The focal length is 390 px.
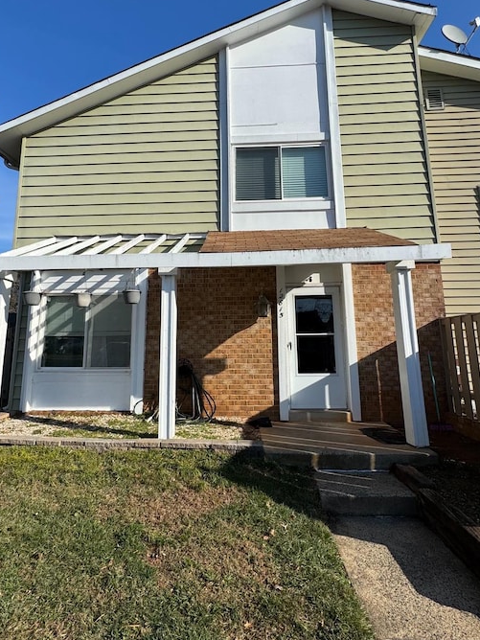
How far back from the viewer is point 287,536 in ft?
10.0

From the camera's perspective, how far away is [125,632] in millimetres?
1995

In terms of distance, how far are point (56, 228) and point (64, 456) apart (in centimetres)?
458

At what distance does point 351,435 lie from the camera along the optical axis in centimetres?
554

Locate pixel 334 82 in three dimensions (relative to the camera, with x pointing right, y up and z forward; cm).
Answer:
(181, 456, 736)

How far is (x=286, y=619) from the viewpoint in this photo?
218 cm

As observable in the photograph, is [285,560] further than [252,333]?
No

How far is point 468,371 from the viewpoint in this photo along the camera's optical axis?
582 centimetres

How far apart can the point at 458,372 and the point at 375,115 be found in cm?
487

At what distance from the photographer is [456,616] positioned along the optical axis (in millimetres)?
2408

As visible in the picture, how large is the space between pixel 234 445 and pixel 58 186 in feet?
19.5

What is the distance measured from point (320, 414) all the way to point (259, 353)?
1.44 m

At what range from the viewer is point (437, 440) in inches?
225

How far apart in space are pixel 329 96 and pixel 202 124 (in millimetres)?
2468

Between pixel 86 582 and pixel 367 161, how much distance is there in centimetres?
740

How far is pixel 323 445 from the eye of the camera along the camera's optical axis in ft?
16.2

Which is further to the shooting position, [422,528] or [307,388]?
[307,388]

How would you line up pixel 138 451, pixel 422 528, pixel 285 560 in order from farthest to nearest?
pixel 138 451
pixel 422 528
pixel 285 560

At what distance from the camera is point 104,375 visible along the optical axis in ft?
22.7

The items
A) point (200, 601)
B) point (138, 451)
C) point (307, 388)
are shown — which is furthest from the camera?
point (307, 388)

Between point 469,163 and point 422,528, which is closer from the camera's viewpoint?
point 422,528

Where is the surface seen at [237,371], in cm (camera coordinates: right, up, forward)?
(-6, -88, 683)

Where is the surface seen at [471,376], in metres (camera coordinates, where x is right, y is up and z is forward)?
(3.21, -0.77, 5.64)
